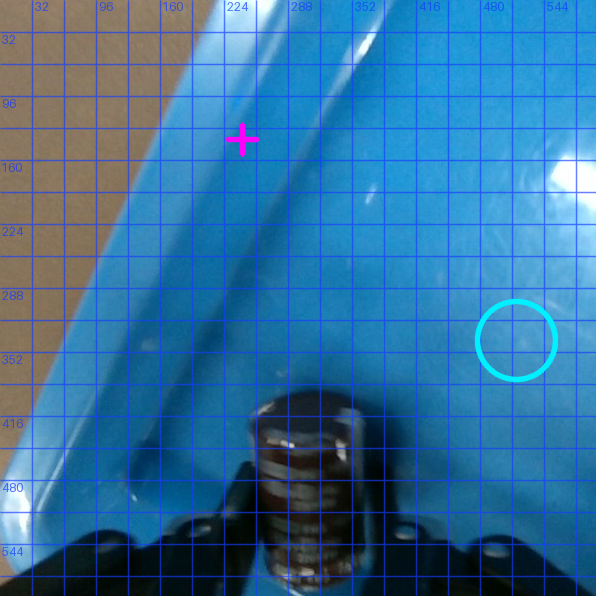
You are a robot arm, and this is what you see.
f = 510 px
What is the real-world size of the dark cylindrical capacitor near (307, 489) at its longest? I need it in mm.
53

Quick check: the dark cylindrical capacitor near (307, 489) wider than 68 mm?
No.

